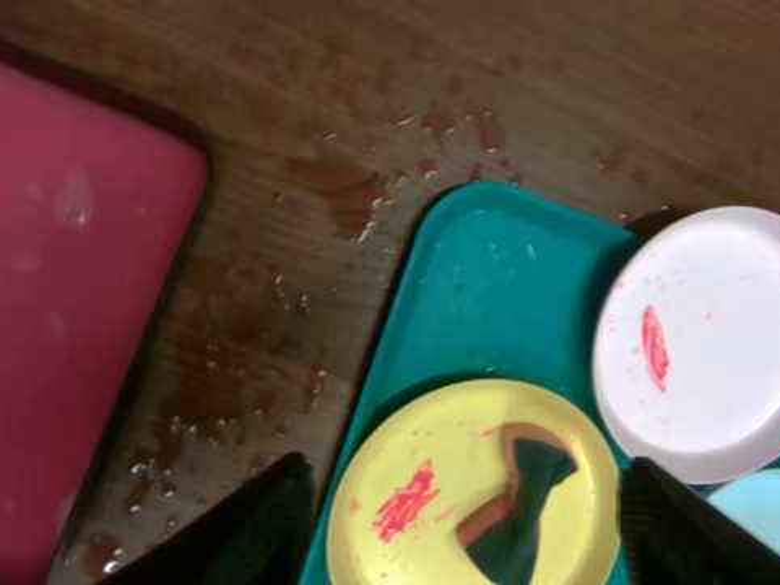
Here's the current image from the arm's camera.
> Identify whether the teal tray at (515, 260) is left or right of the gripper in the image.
Right.
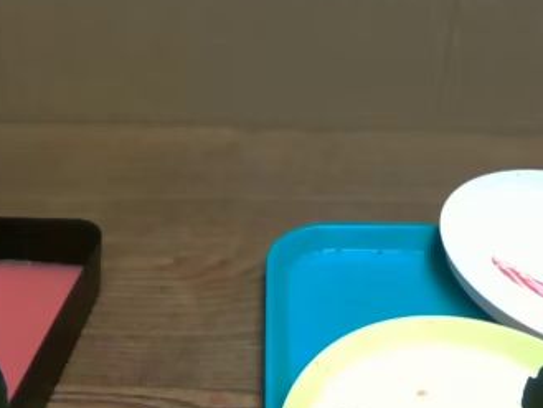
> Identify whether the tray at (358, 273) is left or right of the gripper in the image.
Right.
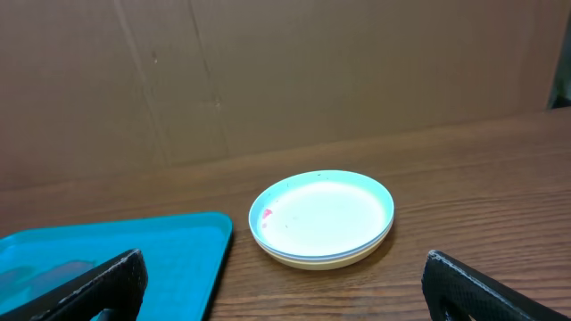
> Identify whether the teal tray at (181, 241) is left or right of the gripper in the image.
Left.
